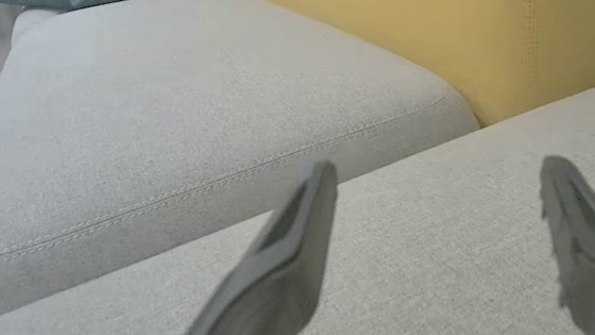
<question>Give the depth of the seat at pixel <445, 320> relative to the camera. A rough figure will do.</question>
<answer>Roughly 24 cm from the viewpoint.</answer>
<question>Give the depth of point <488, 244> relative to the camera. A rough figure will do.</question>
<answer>Roughly 28 cm from the viewpoint.</answer>
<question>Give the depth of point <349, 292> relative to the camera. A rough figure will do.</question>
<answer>Roughly 27 cm from the viewpoint.</answer>
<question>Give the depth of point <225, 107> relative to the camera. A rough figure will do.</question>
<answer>Roughly 61 cm from the viewpoint.</answer>
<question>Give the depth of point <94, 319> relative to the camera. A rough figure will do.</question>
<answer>Roughly 32 cm from the viewpoint.</answer>
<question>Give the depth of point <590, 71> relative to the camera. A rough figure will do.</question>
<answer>Roughly 57 cm from the viewpoint.</answer>
